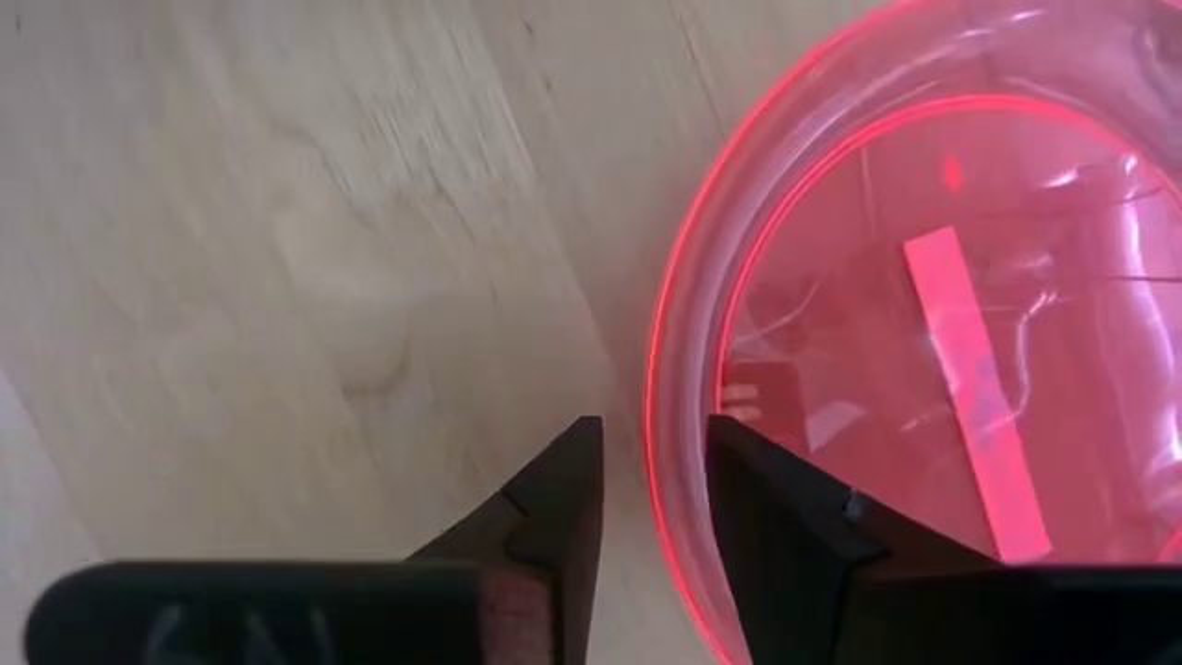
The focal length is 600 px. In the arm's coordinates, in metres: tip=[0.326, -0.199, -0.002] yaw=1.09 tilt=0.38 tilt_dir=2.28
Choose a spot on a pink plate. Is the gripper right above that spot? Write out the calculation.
Pink plate: pixel (924, 351)
Going straight down, the gripper lands at: (646, 433)
Error right in the image ≈ 0.059 m
Error up in the image ≈ 0.015 m
Image right, in the arm's axes = (cos(yaw), sin(yaw)) = (cos(1.09), sin(1.09)) = (0.462, 0.887)
Image up, in the arm's axes = (-sin(yaw), cos(yaw)) = (-0.887, 0.462)
Move = error right × image right + error up × image up = 0.059 × (0.462, 0.887) + 0.015 × (-0.887, 0.462) = (0.014, 0.059) m
New position = tip + move = (0.326, -0.199) + (0.014, 0.059) = (0.340, -0.140) m
Length of the move = √(0.014² + 0.059²) = 0.061 m
Lined up (within 0.02 m)? 0.061 ≥ 0.02, so no
